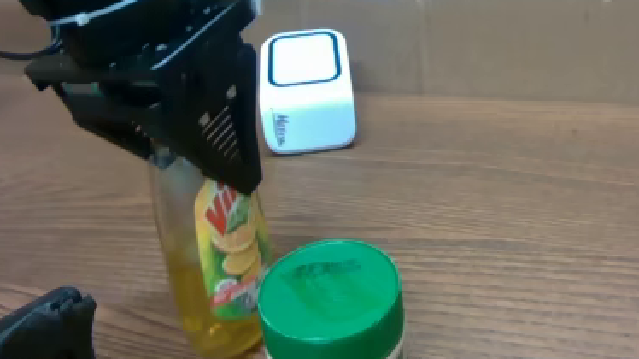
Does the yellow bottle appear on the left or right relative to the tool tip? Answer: left
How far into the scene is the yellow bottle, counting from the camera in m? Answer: 0.286 meters
